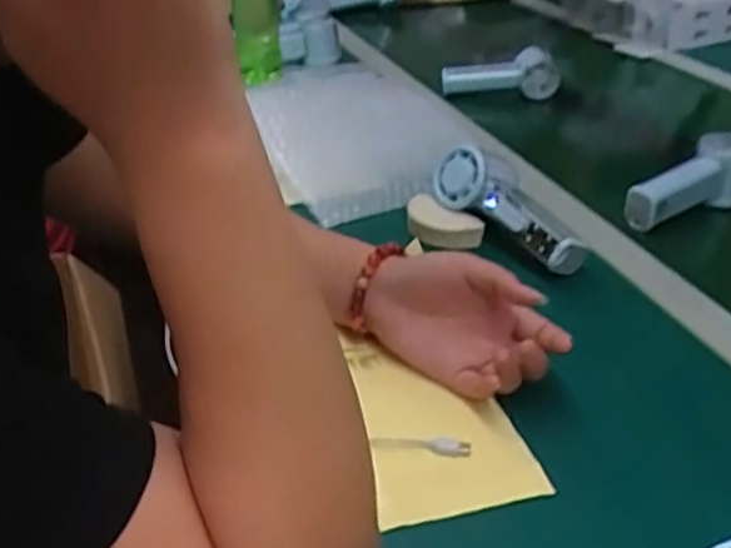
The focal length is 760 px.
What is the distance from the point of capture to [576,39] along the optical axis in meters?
1.332

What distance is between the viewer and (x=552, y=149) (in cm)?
146.6

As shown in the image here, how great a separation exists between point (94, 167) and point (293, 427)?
0.347 meters

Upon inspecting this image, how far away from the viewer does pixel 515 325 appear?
506 millimetres

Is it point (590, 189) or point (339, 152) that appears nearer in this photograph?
point (339, 152)

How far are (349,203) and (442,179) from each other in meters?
0.091

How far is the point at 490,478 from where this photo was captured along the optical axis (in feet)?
1.450

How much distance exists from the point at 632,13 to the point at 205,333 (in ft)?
3.797

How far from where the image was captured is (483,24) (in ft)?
5.092

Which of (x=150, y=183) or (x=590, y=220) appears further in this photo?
(x=590, y=220)

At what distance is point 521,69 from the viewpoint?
39.93 inches

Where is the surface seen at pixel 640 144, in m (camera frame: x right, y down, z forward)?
(0.493, -0.233, 1.390)

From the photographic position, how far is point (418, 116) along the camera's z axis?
883 millimetres

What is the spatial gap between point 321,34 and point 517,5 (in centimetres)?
61.2

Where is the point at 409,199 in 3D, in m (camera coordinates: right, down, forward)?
(0.042, -0.071, 0.722)

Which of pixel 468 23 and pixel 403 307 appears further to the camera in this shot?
pixel 468 23

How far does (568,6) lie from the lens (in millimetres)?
1377

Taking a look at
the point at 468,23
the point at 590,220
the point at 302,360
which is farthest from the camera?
the point at 468,23

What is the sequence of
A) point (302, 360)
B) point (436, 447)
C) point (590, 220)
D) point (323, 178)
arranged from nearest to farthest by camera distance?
point (302, 360), point (436, 447), point (590, 220), point (323, 178)

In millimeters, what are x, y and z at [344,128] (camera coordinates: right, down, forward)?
(-24, -165, 858)

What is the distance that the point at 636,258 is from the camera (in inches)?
24.74

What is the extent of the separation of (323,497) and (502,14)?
1.410m

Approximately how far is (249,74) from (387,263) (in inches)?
22.85
